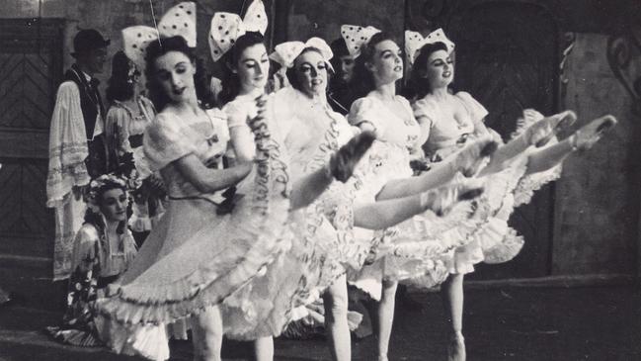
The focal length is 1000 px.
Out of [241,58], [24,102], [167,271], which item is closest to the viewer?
[167,271]

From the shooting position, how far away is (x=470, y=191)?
15.7 feet

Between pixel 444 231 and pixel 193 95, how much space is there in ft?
6.28

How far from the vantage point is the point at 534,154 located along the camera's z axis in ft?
19.4

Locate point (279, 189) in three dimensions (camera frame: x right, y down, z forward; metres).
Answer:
(-0.20, 0.04, 4.84)

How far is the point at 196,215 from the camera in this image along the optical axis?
16.4 feet

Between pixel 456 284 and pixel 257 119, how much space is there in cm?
252

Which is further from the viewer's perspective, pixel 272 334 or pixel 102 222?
pixel 102 222

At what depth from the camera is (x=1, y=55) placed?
1046cm

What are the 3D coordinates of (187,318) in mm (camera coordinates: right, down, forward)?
(-689, 715, 5176)

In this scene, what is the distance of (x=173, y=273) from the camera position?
4.77 meters

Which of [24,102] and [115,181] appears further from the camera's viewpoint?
[24,102]

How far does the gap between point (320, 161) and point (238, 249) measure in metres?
1.25

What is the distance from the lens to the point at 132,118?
7.96 metres

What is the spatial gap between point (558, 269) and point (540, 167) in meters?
5.39

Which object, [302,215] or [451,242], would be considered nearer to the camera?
[302,215]

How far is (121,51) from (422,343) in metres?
3.26

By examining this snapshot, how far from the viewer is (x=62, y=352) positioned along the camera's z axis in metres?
7.16

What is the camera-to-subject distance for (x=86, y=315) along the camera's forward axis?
762cm

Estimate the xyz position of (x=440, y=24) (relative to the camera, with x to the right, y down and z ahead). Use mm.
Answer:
(1208, -1565, 10039)

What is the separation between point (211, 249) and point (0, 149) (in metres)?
6.33

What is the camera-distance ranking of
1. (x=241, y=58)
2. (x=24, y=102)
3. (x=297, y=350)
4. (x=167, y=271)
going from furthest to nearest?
(x=24, y=102) > (x=297, y=350) > (x=241, y=58) > (x=167, y=271)

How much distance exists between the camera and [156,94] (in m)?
5.13
